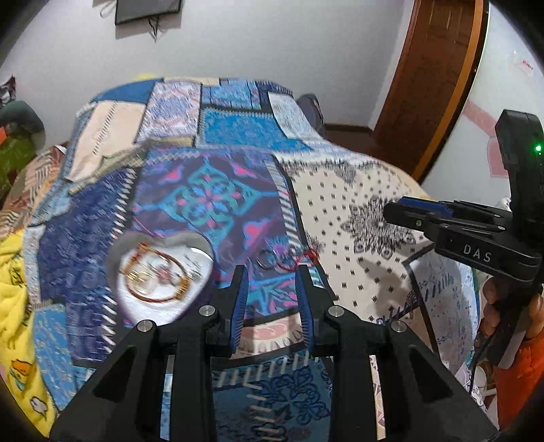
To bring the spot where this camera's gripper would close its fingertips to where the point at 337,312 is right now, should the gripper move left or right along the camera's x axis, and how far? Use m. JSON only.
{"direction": "right", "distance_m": 0.026}

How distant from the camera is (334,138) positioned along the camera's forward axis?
5.636ft

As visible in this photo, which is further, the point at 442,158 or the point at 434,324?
the point at 442,158

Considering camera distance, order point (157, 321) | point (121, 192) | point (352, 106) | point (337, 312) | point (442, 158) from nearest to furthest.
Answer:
1. point (337, 312)
2. point (157, 321)
3. point (121, 192)
4. point (442, 158)
5. point (352, 106)

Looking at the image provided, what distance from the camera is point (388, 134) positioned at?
1700mm

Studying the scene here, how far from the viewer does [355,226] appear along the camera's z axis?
0.255 m

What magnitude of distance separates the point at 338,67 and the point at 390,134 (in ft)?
2.678

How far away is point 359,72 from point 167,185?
6.266 feet

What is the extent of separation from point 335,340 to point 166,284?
12.8 centimetres

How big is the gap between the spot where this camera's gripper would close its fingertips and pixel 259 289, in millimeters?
63

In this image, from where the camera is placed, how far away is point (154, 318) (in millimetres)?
115

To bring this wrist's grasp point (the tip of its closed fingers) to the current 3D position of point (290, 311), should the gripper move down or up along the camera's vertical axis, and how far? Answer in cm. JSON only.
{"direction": "down", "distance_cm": 4.7}

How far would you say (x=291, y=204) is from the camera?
251 mm

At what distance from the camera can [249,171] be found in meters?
0.266

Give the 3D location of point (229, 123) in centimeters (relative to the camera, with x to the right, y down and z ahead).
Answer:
(-11.6, -25.7, 51.3)

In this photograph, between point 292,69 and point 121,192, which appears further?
point 292,69

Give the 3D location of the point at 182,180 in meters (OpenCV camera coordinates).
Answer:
(-0.109, -0.047, 0.233)

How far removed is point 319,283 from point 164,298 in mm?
142

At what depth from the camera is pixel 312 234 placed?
244 millimetres

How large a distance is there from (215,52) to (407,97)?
162.1 cm

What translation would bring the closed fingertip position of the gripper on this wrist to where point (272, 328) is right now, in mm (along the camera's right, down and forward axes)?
(0, 57, 27)

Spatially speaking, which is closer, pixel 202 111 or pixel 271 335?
pixel 271 335

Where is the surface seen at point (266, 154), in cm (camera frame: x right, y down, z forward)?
(-1.1, -10.0, 31.3)

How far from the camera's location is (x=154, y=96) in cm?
48.3

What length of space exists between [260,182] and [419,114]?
1853 mm

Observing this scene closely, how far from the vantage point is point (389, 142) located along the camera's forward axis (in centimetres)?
171.1

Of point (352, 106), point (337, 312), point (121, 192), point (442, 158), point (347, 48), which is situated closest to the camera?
point (337, 312)
